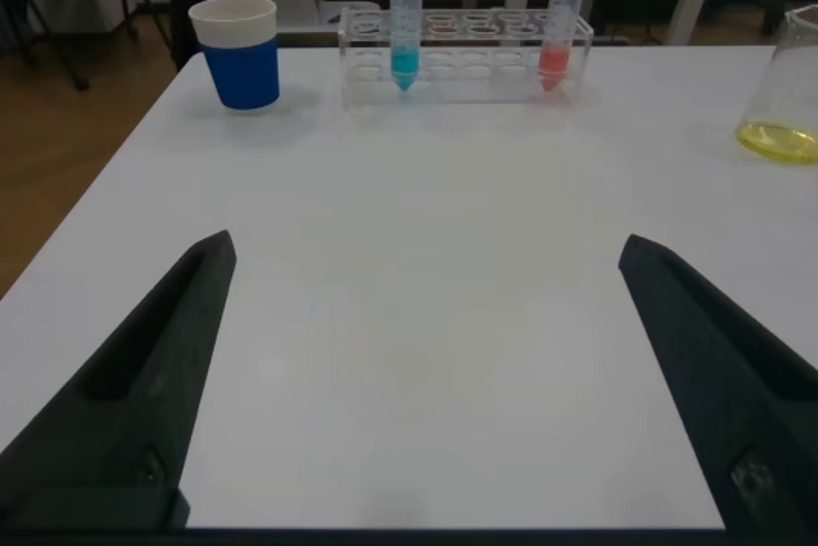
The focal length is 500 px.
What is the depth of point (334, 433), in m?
0.242
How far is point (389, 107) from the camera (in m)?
0.493
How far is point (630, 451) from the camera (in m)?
0.235
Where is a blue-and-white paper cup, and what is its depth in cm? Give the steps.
Location: (242, 63)
Opposite edges: (205, 54), (275, 52)
Apparent size = √((275 - 205)² + (54 - 52)²) = 70 px
Actual size ≈ 6.2 cm
Distance from the camera = focal length × actual size / apparent size = 500 × 6.2 / 70 = 44.3 cm
